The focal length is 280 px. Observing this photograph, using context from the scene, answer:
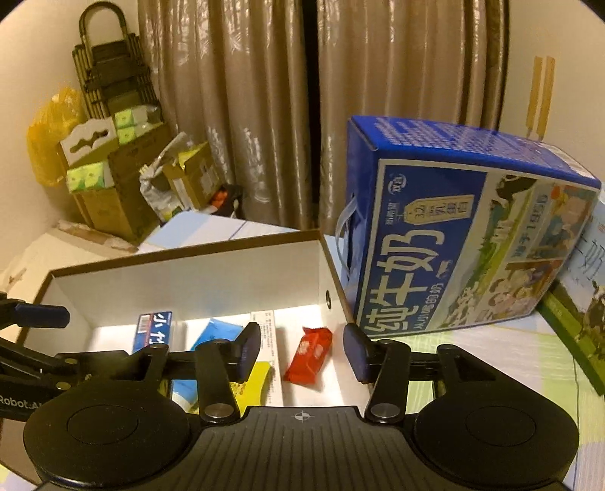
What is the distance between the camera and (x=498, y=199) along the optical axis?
183mm

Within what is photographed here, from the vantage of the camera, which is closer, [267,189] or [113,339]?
[113,339]

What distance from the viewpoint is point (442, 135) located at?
0.617 feet

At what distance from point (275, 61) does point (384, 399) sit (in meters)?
1.322

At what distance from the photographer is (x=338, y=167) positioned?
127.8cm

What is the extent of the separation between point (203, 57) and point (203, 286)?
1388mm

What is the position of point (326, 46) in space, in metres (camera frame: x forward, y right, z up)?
(0.910, 0.098, 0.878)

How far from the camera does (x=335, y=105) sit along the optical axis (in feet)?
3.548

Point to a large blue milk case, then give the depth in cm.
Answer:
(453,241), 21.3 cm

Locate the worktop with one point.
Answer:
[473,351]

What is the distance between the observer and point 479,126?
840 millimetres

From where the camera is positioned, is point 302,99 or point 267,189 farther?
point 267,189

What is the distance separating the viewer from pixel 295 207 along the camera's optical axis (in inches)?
59.48

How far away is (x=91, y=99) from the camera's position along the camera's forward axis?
1006mm

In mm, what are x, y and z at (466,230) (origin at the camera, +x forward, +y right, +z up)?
(206, 136, 25)

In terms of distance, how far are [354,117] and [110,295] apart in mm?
331

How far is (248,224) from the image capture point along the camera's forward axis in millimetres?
495

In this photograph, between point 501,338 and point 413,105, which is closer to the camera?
point 501,338

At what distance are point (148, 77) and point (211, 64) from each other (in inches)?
22.24
